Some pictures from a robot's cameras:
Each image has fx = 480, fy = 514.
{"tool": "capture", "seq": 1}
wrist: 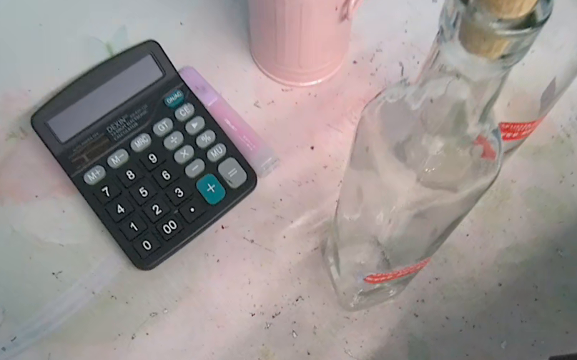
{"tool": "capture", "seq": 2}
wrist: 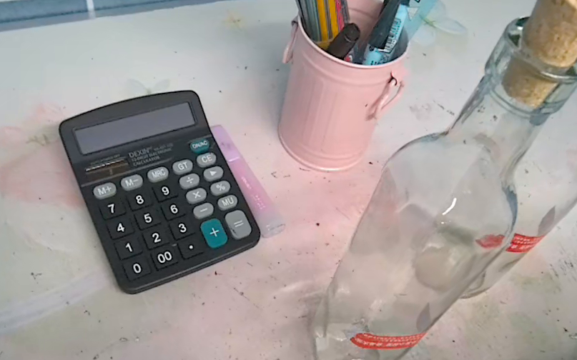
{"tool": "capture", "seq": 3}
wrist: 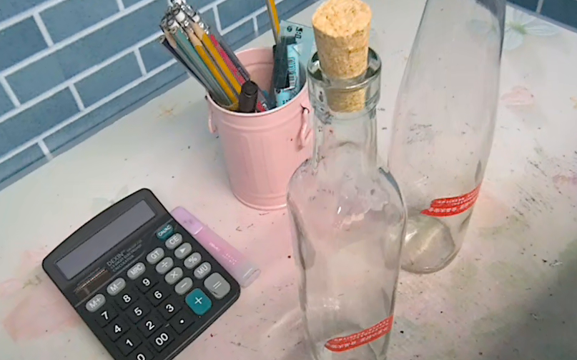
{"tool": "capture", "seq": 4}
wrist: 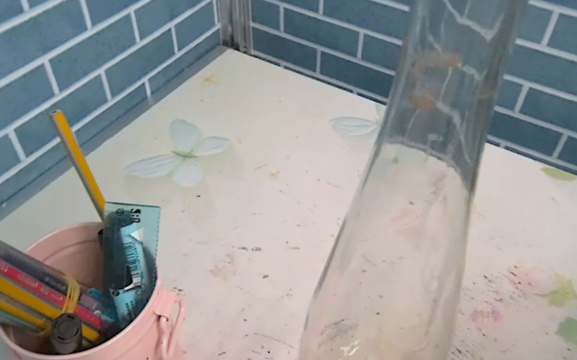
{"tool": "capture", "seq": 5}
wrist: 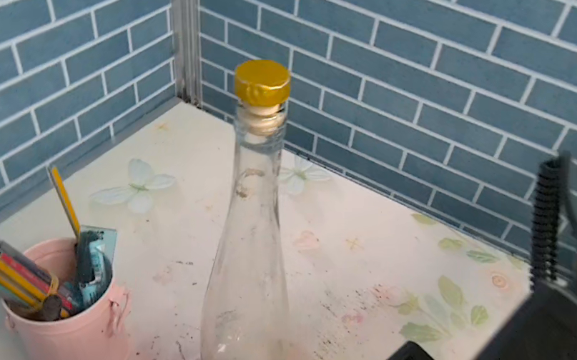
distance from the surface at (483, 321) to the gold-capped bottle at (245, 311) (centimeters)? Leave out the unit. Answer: 38.0
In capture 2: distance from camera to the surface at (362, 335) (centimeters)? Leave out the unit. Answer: 27.0
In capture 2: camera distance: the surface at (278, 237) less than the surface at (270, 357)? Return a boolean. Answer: false
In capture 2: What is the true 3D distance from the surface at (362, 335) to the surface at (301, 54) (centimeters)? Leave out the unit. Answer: 22.1
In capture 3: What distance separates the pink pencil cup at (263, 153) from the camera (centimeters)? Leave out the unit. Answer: 45.1
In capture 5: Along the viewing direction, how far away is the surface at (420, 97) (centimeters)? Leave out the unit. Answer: 70.2
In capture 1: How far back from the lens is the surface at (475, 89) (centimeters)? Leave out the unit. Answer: 16.5
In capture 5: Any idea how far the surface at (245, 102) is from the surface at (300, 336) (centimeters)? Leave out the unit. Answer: 35.3
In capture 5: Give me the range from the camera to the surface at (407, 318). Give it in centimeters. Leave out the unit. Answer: 57.8
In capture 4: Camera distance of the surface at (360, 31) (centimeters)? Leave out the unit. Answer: 65.2
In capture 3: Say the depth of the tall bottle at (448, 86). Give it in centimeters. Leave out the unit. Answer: 31.2
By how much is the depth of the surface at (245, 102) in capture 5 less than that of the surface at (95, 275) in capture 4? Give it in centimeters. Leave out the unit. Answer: 5.3
